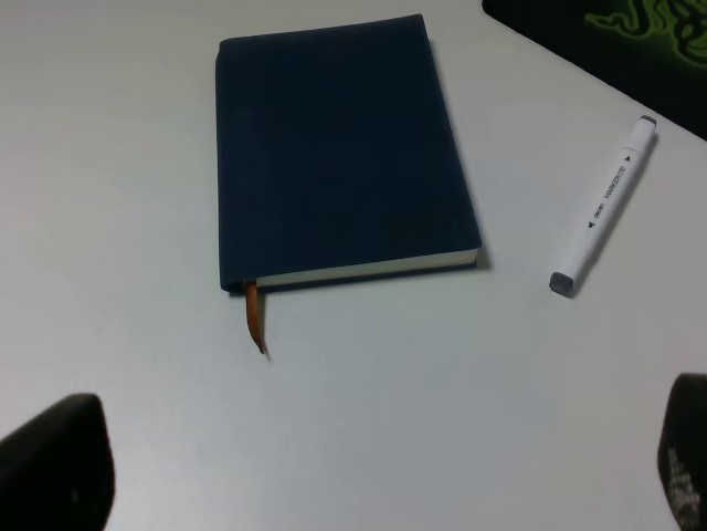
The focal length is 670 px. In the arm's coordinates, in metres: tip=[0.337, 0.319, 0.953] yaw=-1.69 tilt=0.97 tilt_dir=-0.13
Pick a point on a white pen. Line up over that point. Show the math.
White pen: pixel (604, 206)
Where the gripper would land: below the picture
Error right in the picture ≈ 0.153 m
Error up in the picture ≈ 0.217 m
Picture right, in the arm's axes = (cos(yaw), sin(yaw)) = (cos(-1.69), sin(-1.69)) = (-0.119, -0.993)
Picture up, in the arm's axes = (-sin(yaw), cos(yaw)) = (0.993, -0.119)
Move = error right × picture right + error up × picture up = 0.153 × (-0.119, -0.993) + 0.217 × (0.993, -0.119) = (0.197, -0.178) m
New position = tip + move = (0.337, 0.319) + (0.197, -0.178) = (0.534, 0.141) m
Length of the move = √(0.197² + (-0.178)²) = 0.266 m
Lined up before the move (within 0.02 m)? 0.266 ≥ 0.02, so no
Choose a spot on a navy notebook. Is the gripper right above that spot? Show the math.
Navy notebook: pixel (337, 149)
Where the gripper would land: below the picture
Error right in the picture ≈ -0.014 m
Error up in the picture ≈ 0.259 m
Picture right, in the arm's axes = (cos(yaw), sin(yaw)) = (cos(-1.69), sin(-1.69)) = (-0.119, -0.993)
Picture up, in the arm's axes = (-sin(yaw), cos(yaw)) = (0.993, -0.119)
Move = error right × picture right + error up × picture up = -0.014 × (-0.119, -0.993) + 0.259 × (0.993, -0.119) = (0.259, -0.017) m
New position = tip + move = (0.337, 0.319) + (0.259, -0.017) = (0.596, 0.302) m
Length of the move = √(0.259² + (-0.017)²) = 0.260 m
Lined up (within 0.02 m)? 0.260 ≥ 0.02, so no
